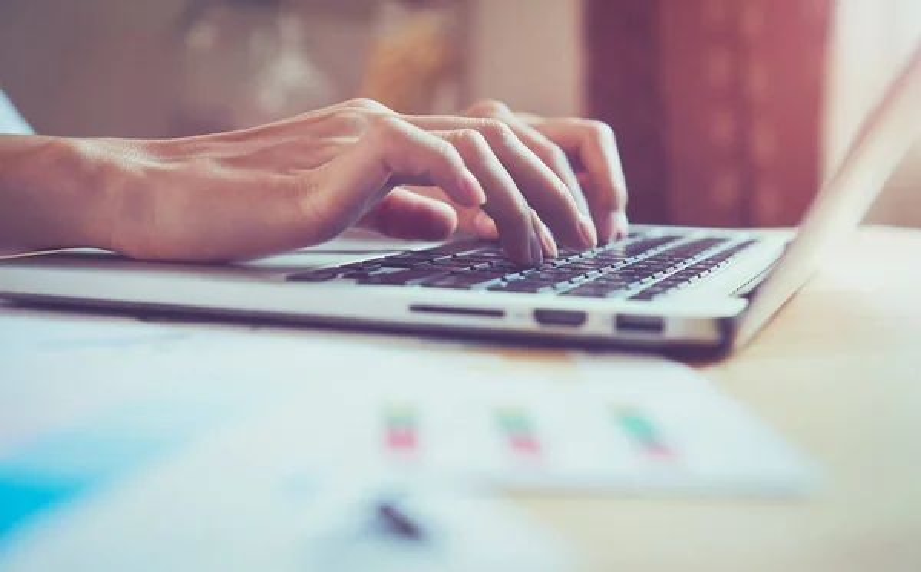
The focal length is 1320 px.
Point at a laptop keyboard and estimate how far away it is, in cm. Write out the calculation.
Position in the image: (554, 275)
Opposite edges: (292, 275), (752, 243)
Apparent size = √((752 - 292)² + (275 - 243)²) = 461 px
Actual size ≈ 14.5 cm
Depth = focal length · actual size / apparent size = 1320 · 14.5 / 461 = 41.5 cm
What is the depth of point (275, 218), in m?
0.42
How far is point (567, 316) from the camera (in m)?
0.34
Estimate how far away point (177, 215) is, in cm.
42.9
